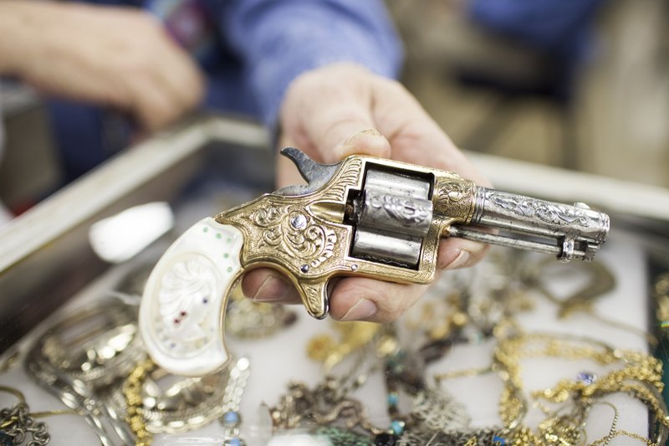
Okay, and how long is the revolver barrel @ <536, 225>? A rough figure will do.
5 cm
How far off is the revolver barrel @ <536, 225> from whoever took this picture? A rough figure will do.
24 cm
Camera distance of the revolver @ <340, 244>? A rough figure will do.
24 cm
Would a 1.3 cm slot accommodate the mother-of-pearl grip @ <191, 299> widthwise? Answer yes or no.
No
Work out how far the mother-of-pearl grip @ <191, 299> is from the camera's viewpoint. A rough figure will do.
24 cm
